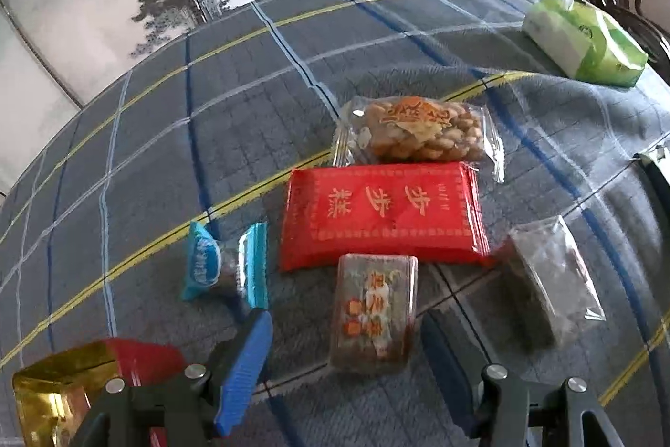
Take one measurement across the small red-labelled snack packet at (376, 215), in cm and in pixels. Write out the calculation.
True size ~ 10.2 cm
Edges: (284, 220), (479, 210)
Size in pixels = sqrt((479 - 284)**2 + (220 - 210)**2) = 195 px
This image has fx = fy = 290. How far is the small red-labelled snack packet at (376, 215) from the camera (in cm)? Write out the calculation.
Distance from the camera = focal length * true size / size in pixels = 290 * 10.2 / 195 = 15.2 cm
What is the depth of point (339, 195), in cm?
14.7
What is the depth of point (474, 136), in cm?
15.1
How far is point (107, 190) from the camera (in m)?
0.196
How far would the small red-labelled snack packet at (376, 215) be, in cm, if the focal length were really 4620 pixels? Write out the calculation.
Distance from the camera = focal length * true size / size in pixels = 4620 * 10.2 / 195 = 241.7 cm
